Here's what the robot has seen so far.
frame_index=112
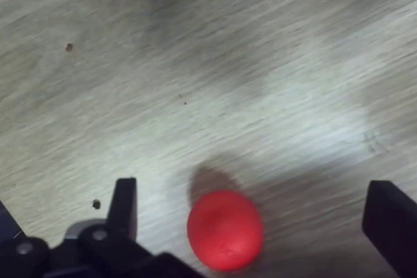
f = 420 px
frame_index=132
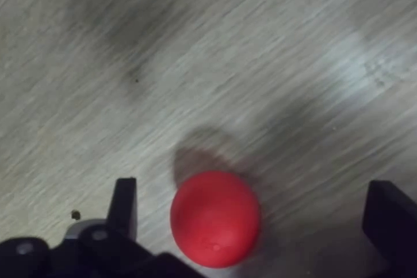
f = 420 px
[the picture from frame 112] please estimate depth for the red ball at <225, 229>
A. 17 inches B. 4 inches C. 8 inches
C
